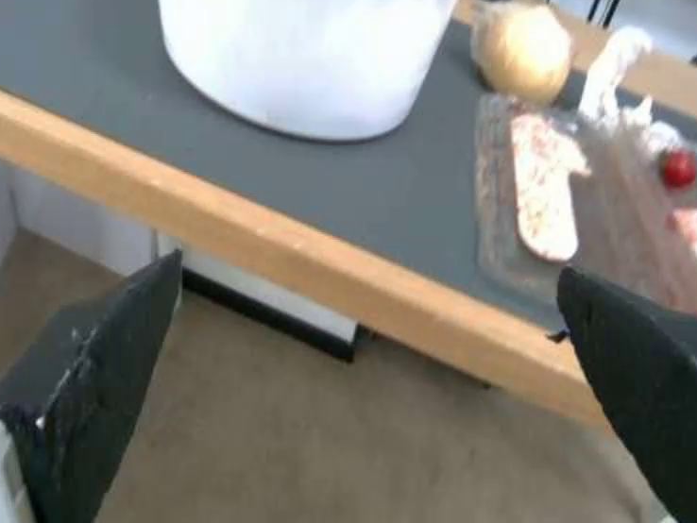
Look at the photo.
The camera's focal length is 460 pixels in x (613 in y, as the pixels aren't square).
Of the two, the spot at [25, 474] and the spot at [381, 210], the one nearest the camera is the spot at [25, 474].
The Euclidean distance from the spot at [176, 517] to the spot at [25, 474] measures 37.8in.
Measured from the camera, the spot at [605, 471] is 48.1in away.
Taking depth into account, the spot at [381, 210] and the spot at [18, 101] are 8.1in apart.
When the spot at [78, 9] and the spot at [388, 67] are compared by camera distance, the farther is the spot at [78, 9].
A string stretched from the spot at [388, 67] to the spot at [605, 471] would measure 49.6in.
